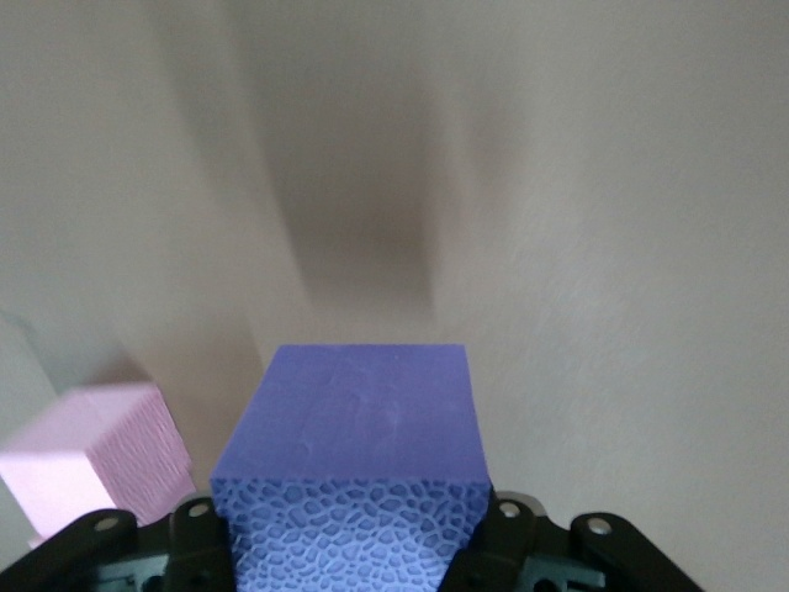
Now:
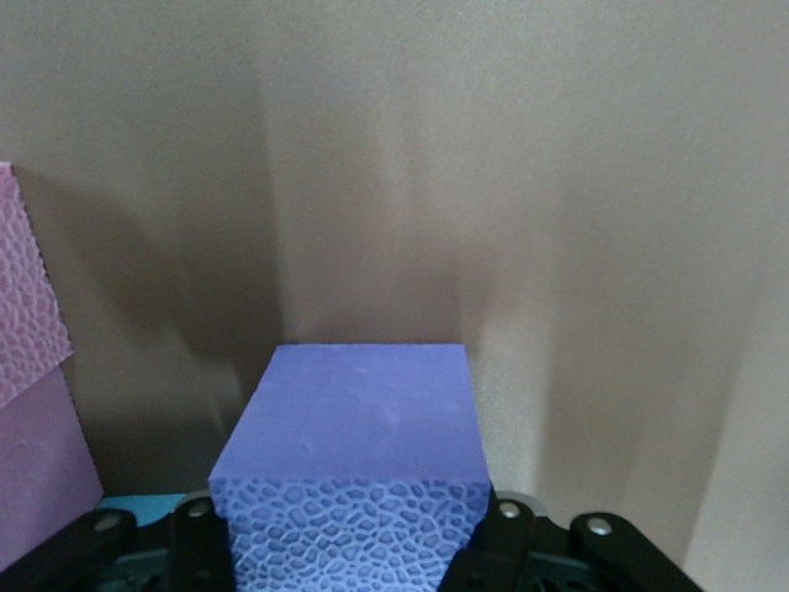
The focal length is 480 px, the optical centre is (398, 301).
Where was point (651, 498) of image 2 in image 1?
hidden
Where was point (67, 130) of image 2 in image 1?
[180, 373]
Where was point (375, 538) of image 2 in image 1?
moved
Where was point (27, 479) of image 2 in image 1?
hidden
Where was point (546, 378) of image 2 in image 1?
hidden
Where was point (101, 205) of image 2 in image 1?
[197, 402]
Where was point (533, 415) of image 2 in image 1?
hidden
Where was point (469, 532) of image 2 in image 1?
on the gripper
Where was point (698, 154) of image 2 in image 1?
[479, 372]
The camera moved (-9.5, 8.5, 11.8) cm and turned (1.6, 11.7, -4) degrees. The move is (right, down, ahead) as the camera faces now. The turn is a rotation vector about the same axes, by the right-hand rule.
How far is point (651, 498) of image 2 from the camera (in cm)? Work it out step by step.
In image 1: hidden, so can't triangulate
Depth by eye ≈ 18.0 cm
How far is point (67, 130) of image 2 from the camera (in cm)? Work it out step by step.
In image 1: (180, 373)
Lens distortion: small
Without the rotation = (180, 373) rotated by (-1.6, -11.7, 4) degrees = (40, 376)
Parallax in y = 376 − 130 = 246 px
Pixels from centre = 376 − 301 = 75 px
Depth = (focal length × move down − pixels from centre × move ahead) ÷ parallax = (480 × 8.5 − 75 × 11.8) ÷ 246 = (4080 − 885) ÷ 246 = 3195 ÷ 246 = 13.0 cm
